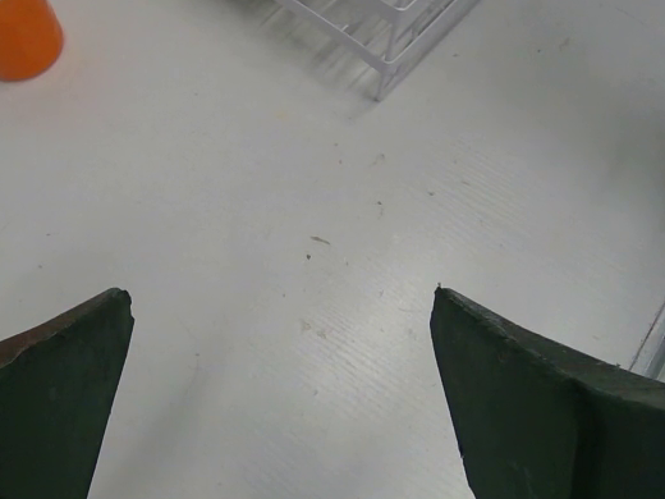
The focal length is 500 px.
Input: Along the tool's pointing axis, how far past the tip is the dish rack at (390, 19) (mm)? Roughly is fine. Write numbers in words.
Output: two hundred fifty-two millimetres
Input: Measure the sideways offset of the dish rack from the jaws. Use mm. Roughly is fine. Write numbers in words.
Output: right seventy-one millimetres
